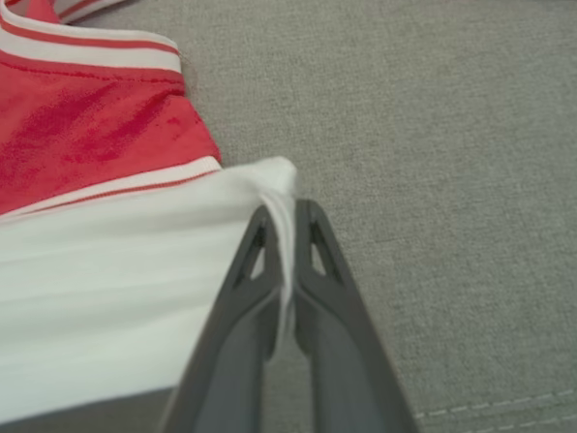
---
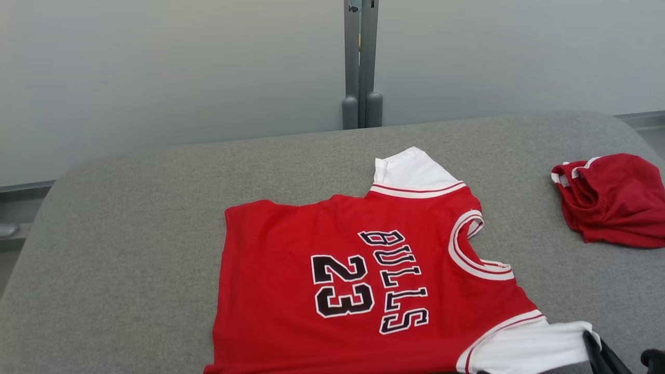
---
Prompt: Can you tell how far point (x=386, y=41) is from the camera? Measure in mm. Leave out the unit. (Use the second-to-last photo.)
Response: 222

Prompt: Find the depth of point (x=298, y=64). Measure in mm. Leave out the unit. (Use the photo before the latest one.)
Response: 218

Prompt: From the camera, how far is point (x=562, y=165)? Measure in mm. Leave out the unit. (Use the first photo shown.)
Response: 179

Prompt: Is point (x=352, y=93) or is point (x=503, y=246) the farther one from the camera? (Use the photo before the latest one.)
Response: point (x=352, y=93)

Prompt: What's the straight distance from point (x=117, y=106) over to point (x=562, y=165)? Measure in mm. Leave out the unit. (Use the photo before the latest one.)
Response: 177

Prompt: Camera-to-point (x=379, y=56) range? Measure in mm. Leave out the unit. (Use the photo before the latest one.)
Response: 217

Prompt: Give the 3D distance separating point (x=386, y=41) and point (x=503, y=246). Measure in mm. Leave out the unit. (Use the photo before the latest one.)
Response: 112

